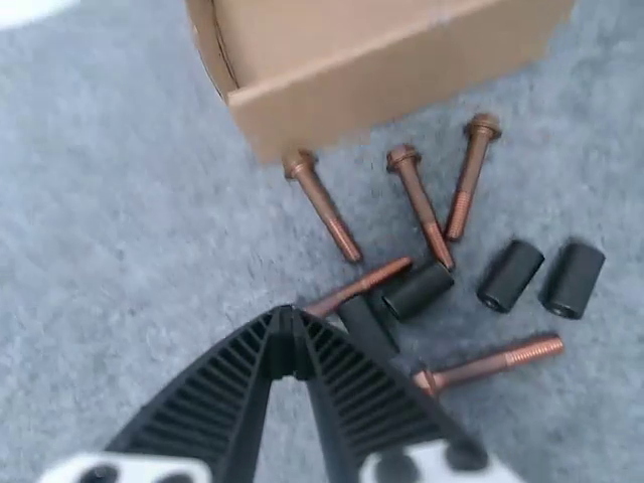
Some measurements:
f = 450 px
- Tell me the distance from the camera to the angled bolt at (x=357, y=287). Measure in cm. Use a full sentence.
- Measured from the camera, the angled bolt at (x=357, y=287) is 23.9cm away.
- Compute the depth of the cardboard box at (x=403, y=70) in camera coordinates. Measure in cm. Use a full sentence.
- The depth of the cardboard box at (x=403, y=70) is 23.9cm.
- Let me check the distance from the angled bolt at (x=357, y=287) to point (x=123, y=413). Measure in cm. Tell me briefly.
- Straight-line distance, the angled bolt at (x=357, y=287) to point (x=123, y=413): 14.4cm.
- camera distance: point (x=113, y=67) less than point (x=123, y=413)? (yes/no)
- no
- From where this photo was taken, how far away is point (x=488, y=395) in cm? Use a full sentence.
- Point (x=488, y=395) lies at roughly 22.2cm from the camera.
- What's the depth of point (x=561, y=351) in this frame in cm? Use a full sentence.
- Measured from the camera, point (x=561, y=351) is 22.0cm away.
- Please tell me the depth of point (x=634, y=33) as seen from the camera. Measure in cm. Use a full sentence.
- The estimated depth of point (x=634, y=33) from the camera is 27.4cm.
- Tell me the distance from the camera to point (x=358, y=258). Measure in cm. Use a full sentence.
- The range from the camera to point (x=358, y=258) is 24.8cm.
